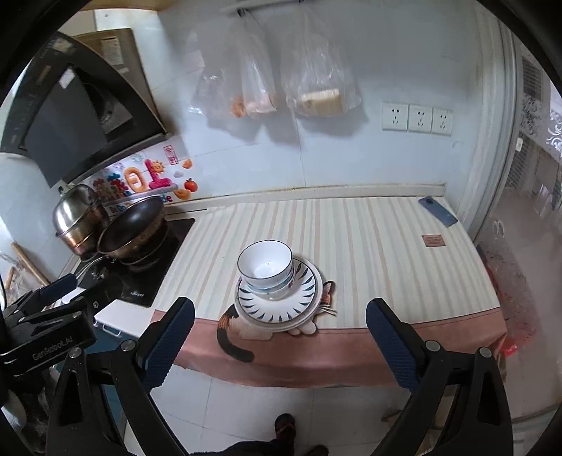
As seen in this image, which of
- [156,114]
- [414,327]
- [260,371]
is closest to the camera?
[414,327]

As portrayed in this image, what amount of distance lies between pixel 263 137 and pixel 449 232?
662 millimetres

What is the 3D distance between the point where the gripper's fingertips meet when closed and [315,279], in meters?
0.357

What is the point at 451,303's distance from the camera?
0.385 metres

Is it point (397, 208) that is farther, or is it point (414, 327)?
point (397, 208)

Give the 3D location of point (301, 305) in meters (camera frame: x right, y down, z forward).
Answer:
(0.045, 0.146, 0.450)

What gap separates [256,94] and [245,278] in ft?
1.401

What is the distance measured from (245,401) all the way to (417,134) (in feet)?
4.622

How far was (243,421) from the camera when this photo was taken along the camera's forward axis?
0.825 m

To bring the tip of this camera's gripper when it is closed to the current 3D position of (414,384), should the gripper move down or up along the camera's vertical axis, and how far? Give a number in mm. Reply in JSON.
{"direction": "down", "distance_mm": 20}

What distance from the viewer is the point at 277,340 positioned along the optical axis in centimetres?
42.9

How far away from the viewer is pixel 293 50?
397mm

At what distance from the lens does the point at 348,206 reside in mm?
701

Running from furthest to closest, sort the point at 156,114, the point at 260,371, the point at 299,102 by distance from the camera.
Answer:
the point at 156,114 → the point at 299,102 → the point at 260,371

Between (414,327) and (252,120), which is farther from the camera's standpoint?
(252,120)

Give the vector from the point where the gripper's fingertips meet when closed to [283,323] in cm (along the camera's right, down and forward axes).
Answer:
(0.5, 13.6, 28.2)

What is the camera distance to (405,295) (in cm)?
44.0

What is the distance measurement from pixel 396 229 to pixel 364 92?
1.363 ft

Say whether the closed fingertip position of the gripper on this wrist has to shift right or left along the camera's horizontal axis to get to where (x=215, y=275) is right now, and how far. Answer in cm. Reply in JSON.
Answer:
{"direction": "left", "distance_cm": 18.2}

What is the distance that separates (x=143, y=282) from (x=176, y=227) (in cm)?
26.9

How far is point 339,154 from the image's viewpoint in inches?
25.14

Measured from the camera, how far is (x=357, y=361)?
36.3 centimetres

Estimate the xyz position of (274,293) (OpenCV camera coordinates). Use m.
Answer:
(-0.012, 0.112, 0.426)

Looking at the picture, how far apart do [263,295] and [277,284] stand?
0.162 feet

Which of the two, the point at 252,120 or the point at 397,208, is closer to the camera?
the point at 252,120

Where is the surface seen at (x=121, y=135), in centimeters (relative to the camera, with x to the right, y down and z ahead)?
(-54.4, -35.0, 53.8)

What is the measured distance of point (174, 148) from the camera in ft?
2.200
